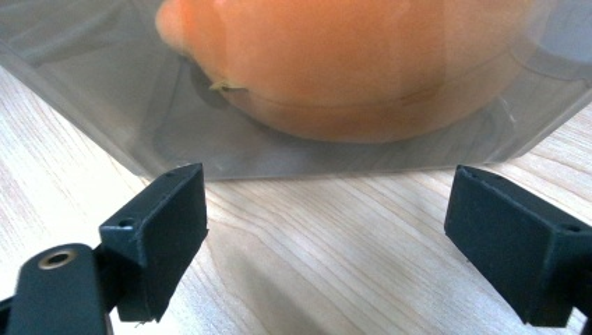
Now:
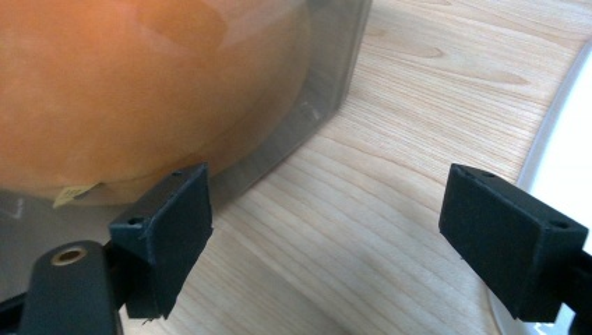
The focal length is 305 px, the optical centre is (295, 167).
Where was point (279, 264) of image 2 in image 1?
[463, 265]
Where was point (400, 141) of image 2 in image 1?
[569, 144]
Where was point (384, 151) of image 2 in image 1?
[554, 153]
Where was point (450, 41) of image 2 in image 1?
out of view
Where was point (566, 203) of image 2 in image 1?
out of view
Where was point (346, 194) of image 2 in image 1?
hidden
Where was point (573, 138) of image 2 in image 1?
out of view
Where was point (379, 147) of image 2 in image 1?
[546, 148]
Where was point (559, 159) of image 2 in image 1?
out of view
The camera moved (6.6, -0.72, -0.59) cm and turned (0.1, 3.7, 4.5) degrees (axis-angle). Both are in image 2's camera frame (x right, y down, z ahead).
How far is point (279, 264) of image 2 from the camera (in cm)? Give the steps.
Same point in image 1: (463, 265)
Lens distortion: small
Without the rotation = (463, 265) rotated by (-0.1, -3.7, -4.5) degrees = (445, 250)
Disparity in x = 445 - 279 = 166 px
Pixels from centre = 445 - 295 = 150 px
Depth = (focal length * move right - pixels from centre * move ahead) / disparity = (305 * 6.6 - 150 * (-0.59)) / 166 = (2013 - (-88.5)) / 166 = 2101.5 / 166 = 12.7 cm
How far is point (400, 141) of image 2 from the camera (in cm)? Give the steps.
Same point in image 1: (569, 144)
Lens distortion: small
Without the rotation = (569, 144) rotated by (-0.1, -3.7, -4.5) degrees = (533, 126)
Disparity in x = 533 - 400 = 133 px
Pixels from centre = 533 - 295 = 238 px
Depth = (focal length * move right - pixels from centre * move ahead) / disparity = (305 * 6.6 - 238 * (-0.59)) / 133 = (2013 - (-140.42)) / 133 = 2153.42 / 133 = 16.2 cm
